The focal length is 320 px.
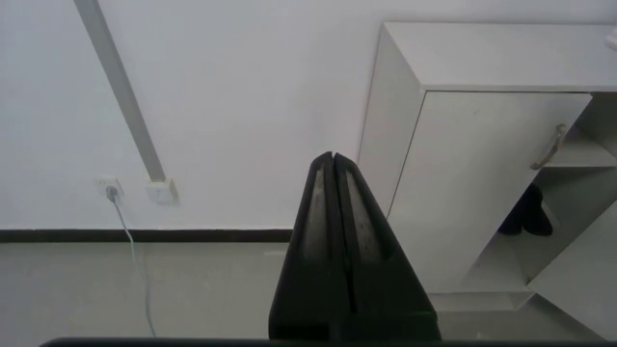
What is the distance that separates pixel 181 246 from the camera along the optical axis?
1.15 metres

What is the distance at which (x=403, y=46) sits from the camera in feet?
1.81

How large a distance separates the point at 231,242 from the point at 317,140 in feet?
1.78

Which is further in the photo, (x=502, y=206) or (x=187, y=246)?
(x=187, y=246)

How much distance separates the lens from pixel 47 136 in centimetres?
83.9

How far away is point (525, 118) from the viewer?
1.586 ft

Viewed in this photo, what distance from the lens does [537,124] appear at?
1.622 feet

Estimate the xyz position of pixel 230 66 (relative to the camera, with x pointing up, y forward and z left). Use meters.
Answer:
(0.253, 0.722, 0.176)

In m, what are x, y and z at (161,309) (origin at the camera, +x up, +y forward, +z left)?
(-0.424, 1.009, 0.469)

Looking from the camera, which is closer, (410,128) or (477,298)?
(410,128)

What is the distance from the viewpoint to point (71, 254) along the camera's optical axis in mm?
1119

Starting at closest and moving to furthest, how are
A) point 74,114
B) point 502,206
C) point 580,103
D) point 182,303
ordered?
point 580,103 < point 502,206 < point 74,114 < point 182,303

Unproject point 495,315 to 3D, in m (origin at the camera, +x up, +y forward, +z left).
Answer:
(-0.453, 1.032, -0.613)

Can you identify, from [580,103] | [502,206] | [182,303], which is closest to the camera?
[580,103]

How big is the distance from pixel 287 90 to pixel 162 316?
0.80 meters

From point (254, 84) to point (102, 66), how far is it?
13.22 inches

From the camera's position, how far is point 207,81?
29.29 inches

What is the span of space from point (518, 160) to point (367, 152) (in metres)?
0.32

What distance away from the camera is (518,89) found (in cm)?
44.6

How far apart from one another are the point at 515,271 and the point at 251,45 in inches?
39.91

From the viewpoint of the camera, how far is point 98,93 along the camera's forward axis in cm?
75.9

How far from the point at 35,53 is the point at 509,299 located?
1.49 m

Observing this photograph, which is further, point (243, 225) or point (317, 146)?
point (243, 225)
